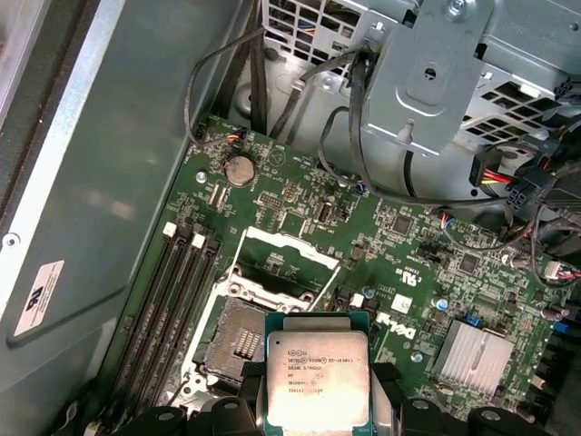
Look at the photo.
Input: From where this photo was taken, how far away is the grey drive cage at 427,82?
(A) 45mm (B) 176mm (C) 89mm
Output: B
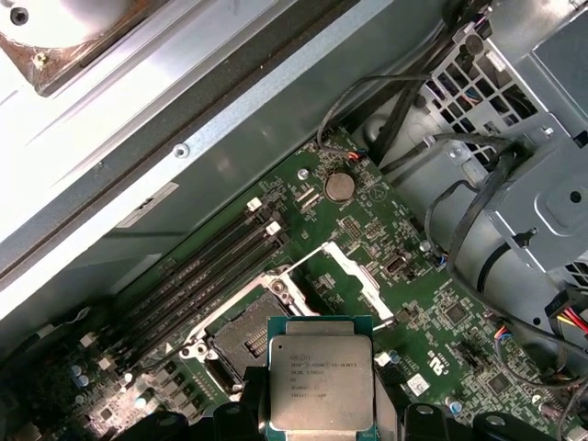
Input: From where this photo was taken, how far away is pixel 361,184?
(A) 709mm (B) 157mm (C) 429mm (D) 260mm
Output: D
